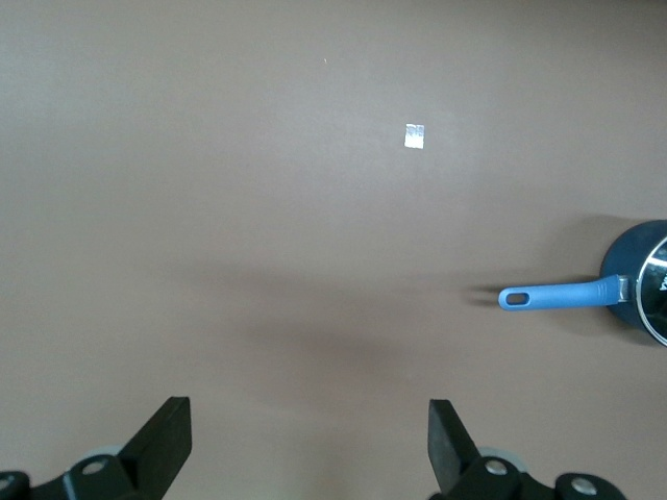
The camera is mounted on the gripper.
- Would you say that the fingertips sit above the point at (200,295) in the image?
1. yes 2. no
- 2
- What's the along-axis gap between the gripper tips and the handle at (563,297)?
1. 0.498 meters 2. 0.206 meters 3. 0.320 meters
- 3
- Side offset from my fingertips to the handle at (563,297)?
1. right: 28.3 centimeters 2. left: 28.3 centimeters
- 1
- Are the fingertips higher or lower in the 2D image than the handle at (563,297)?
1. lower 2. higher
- 1
